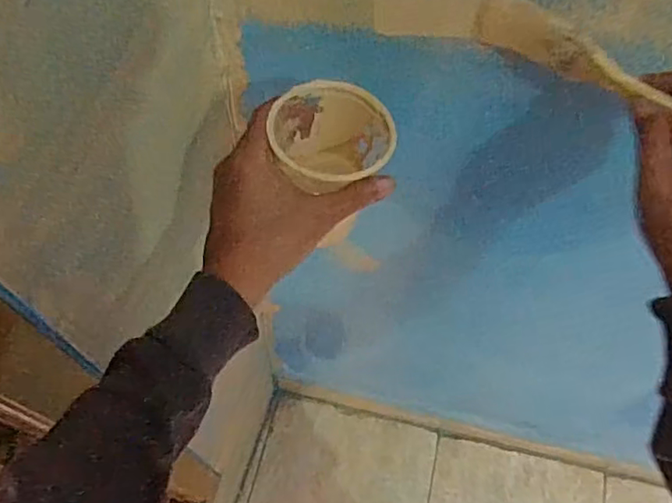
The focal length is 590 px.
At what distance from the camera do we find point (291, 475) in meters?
1.339

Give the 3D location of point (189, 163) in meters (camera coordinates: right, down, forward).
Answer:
(-0.129, -0.078, 0.523)

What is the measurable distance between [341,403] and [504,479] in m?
0.406

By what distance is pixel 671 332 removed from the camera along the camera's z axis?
0.380 m

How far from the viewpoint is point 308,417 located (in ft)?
4.522

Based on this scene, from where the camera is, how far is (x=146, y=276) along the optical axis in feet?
1.632

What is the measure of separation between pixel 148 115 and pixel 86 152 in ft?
0.249

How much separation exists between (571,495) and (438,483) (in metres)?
0.300

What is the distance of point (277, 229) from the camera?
38.8 cm

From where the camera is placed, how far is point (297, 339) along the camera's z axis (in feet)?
3.650

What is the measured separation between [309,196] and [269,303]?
0.664m

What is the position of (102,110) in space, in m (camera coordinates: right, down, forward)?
(-0.147, -0.089, 0.371)

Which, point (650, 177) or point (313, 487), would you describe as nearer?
point (650, 177)

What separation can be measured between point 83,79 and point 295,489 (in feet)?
3.851

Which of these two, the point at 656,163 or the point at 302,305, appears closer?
the point at 656,163

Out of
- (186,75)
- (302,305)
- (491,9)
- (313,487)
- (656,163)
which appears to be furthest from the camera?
(313,487)

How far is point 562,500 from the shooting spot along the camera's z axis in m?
1.331

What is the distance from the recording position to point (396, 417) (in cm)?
139.5

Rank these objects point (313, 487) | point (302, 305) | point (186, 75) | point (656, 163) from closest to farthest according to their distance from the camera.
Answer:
point (656, 163) < point (186, 75) < point (302, 305) < point (313, 487)

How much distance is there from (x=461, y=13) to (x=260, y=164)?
0.181 metres

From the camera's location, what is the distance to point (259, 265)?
384 millimetres

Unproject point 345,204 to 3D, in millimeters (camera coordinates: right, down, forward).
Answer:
(7, -32, 400)

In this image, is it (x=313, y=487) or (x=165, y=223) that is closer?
(x=165, y=223)
